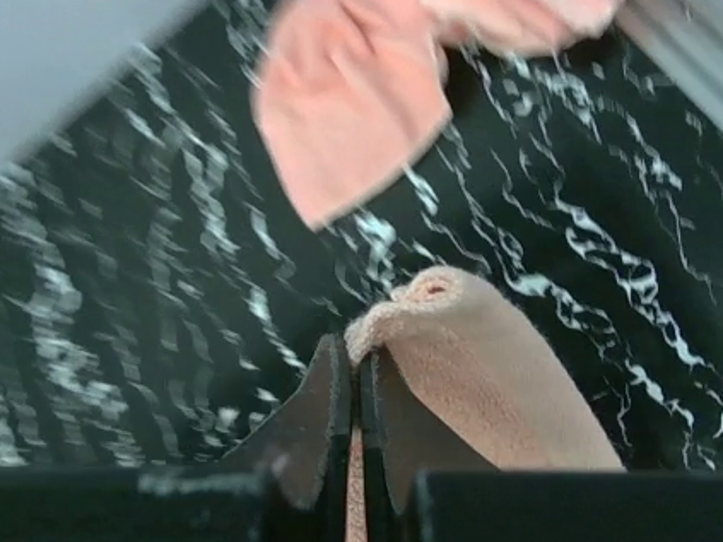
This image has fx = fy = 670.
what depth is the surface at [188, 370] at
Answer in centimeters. 61.6 centimeters.
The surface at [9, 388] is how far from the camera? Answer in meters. 0.698 meters.
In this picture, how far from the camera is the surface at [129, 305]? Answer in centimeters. 66.1 centimeters.
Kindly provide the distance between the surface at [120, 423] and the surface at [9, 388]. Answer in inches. 6.2 inches.
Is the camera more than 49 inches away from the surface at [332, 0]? No.
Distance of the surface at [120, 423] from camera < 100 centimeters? Yes.
